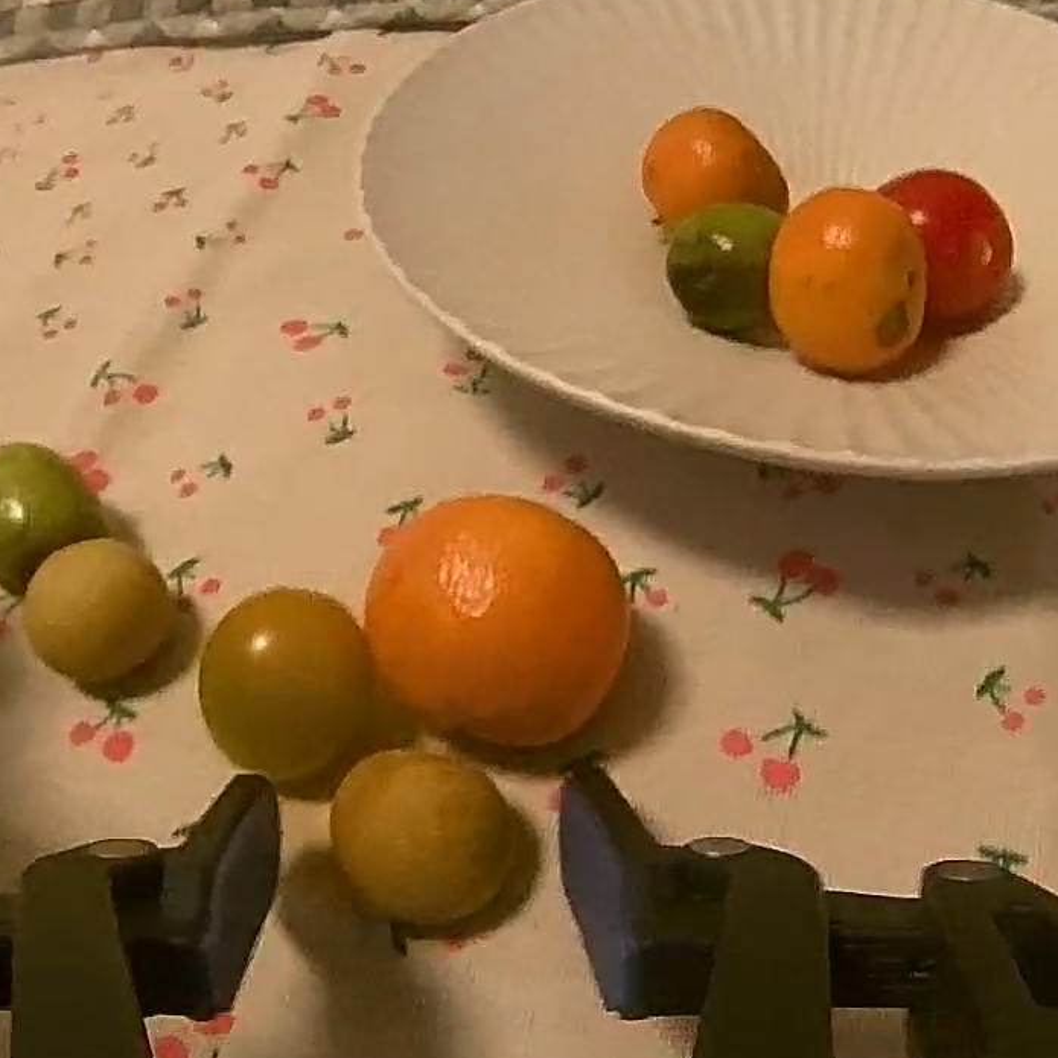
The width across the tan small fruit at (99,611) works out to 2.7 cm.
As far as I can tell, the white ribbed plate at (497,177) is 26.3 cm from the camera.
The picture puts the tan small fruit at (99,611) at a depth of 19.7 cm.
